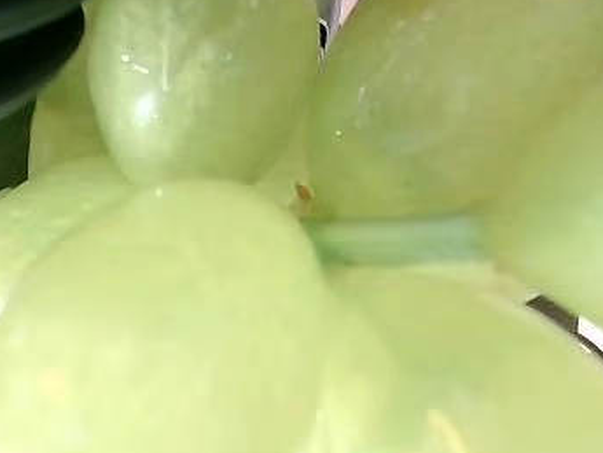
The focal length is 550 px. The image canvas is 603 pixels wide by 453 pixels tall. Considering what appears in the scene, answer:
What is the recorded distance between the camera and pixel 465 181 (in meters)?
0.06

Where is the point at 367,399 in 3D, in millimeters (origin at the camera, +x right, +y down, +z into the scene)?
(7, 19, 65)

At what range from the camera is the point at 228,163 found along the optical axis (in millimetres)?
66

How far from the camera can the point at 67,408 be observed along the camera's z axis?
5.3cm

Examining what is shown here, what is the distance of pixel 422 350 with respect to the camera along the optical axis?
6.4cm

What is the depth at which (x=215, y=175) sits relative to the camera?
6.6 cm

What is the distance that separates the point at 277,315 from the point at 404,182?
0.072ft

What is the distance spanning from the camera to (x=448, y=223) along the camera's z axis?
2.47 inches

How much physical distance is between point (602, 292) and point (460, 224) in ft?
0.05

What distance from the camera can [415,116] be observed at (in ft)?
0.21

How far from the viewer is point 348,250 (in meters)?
0.07

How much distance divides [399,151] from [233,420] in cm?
3.5

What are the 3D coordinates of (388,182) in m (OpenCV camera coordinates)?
(0.011, -0.005, 0.068)

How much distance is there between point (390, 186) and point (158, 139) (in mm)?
28

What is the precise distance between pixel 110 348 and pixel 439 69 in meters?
0.05

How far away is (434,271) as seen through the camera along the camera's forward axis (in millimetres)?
68

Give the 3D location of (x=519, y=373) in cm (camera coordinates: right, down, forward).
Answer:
(2.3, 1.6, 6.3)

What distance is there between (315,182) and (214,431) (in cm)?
3.3
